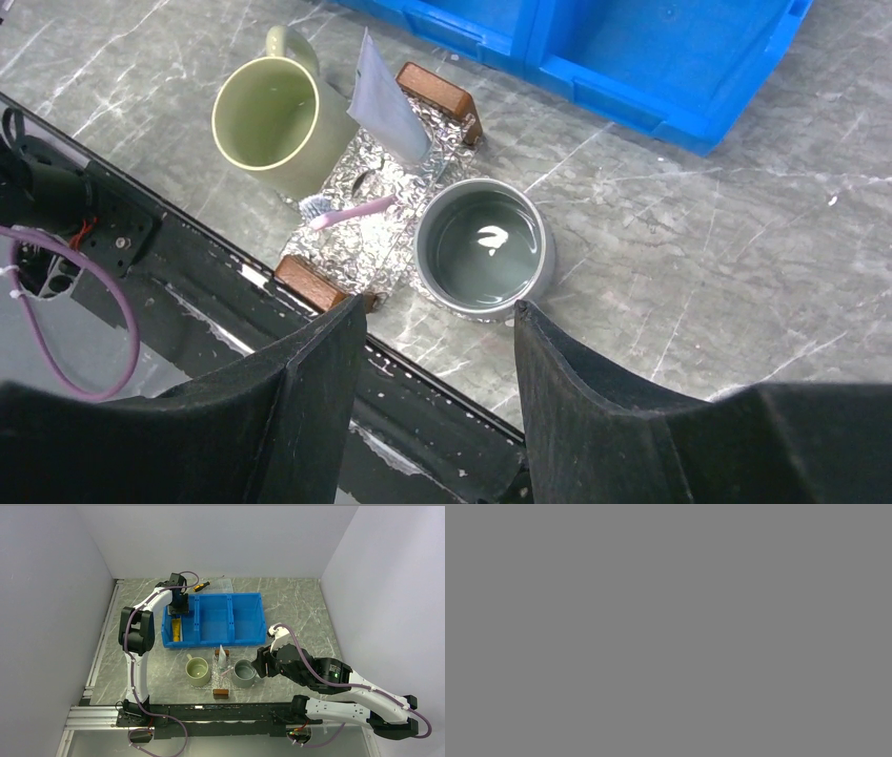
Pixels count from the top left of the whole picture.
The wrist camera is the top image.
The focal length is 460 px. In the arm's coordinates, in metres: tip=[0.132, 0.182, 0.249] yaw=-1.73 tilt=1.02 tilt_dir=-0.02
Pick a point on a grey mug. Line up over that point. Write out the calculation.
Grey mug: at (486, 247)
Going straight down, the gripper lands at: (497, 308)
Offset right in the picture ≈ -0.021 m
Offset up in the picture ≈ 0.052 m
Picture right, in the arm's axes = (cos(yaw), sin(yaw)) = (cos(-1.73), sin(-1.73)) = (-0.159, -0.987)
Picture up, in the arm's axes = (-sin(yaw), cos(yaw)) = (0.987, -0.159)
Move = offset right · picture right + offset up · picture up = -0.021 · (-0.159, -0.987) + 0.052 · (0.987, -0.159) = (0.055, 0.012) m
Target = tip + move = (0.132, 0.182) + (0.055, 0.012) = (0.187, 0.194) m
Length of the move = √(0.055² + 0.012²) = 0.056 m
Lined up already (within 0.02 m)? 0.056 ≥ 0.02, so no
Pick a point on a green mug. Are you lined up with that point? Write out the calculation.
Green mug: at (269, 120)
Going straight down, the gripper lands at: (497, 308)
Offset right in the picture ≈ -0.210 m
Offset up in the picture ≈ 0.169 m
Picture right, in the arm's axes = (cos(yaw), sin(yaw)) = (cos(-1.73), sin(-1.73)) = (-0.159, -0.987)
Picture up, in the arm's axes = (-sin(yaw), cos(yaw)) = (0.987, -0.159)
Move = offset right · picture right + offset up · picture up = -0.210 · (-0.159, -0.987) + 0.169 · (0.987, -0.159) = (0.200, 0.180) m
Target = tip + move = (0.132, 0.182) + (0.200, 0.180) = (0.332, 0.362) m
Length of the move = √(0.200² + 0.180²) = 0.269 m
Lined up (within 0.02 m)? 0.269 ≥ 0.02, so no
